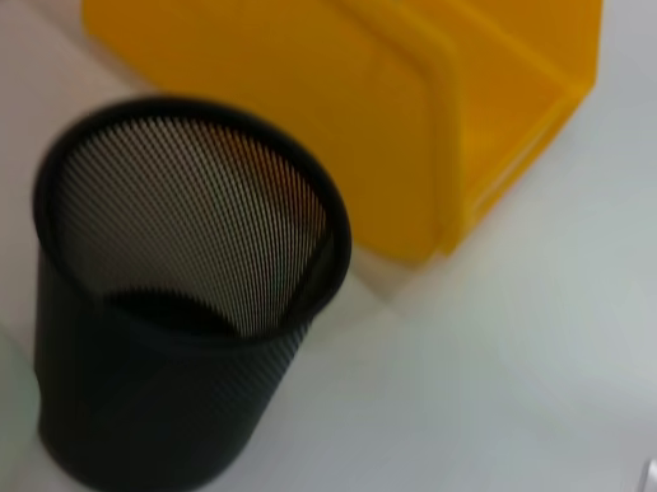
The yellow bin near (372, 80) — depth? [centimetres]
~28.0 cm
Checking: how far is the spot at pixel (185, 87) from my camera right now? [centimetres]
~33.8 cm
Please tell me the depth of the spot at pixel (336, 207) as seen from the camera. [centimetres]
~21.4 cm
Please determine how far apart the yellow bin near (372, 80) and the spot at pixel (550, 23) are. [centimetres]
~12.8 cm
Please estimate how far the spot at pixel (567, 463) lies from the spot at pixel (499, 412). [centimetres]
~3.2 cm
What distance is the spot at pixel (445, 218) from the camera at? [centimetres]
~30.2 cm
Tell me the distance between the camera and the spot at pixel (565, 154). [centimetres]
~40.9 cm
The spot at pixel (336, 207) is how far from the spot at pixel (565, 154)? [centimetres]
~23.3 cm
